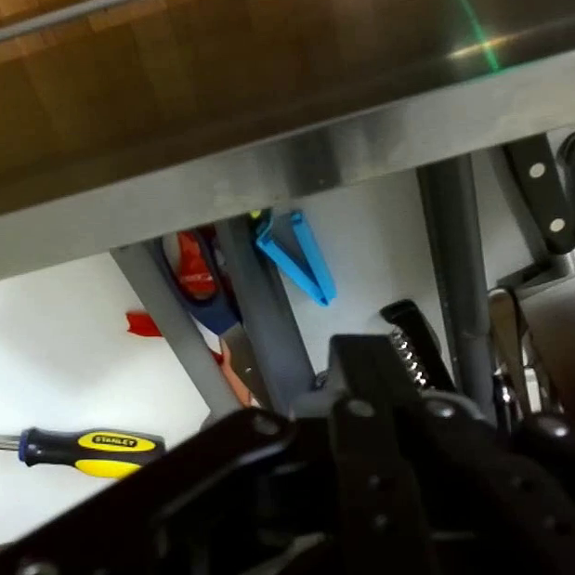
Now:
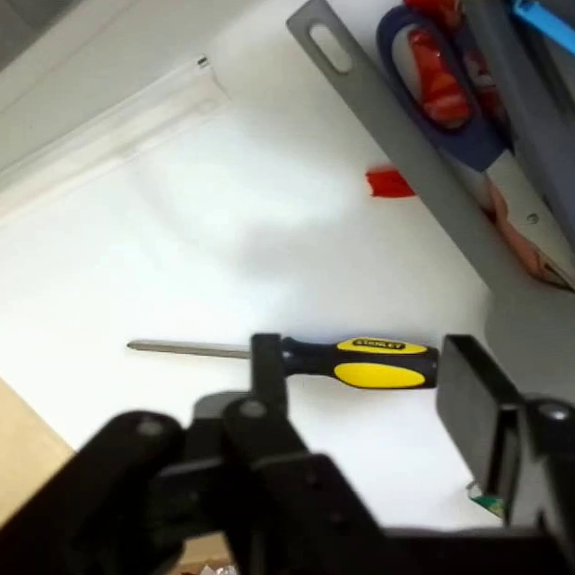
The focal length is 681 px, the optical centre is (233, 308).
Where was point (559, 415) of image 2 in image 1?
on the gripper
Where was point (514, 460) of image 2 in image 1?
on the gripper
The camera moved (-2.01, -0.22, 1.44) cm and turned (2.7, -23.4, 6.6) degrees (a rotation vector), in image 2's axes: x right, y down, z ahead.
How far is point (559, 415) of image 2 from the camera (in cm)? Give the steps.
In image 1: it moves with the camera, so can't triangulate
Depth ≈ 12.5 cm
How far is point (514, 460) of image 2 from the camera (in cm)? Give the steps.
In image 1: it moves with the camera, so can't triangulate
Depth ≈ 12.3 cm
